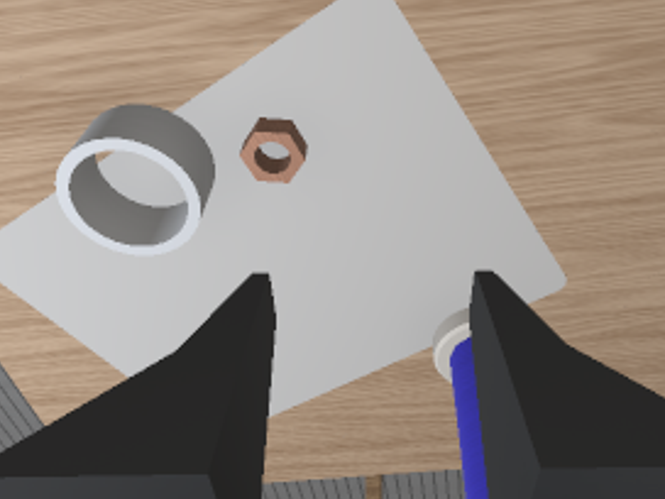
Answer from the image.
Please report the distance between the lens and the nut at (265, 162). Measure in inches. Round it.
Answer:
17 inches
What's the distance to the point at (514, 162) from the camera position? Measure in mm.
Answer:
443 millimetres
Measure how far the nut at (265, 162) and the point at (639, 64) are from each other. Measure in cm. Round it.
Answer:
26 centimetres
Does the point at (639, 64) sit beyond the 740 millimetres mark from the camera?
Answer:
no
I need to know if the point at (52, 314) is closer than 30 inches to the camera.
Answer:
yes
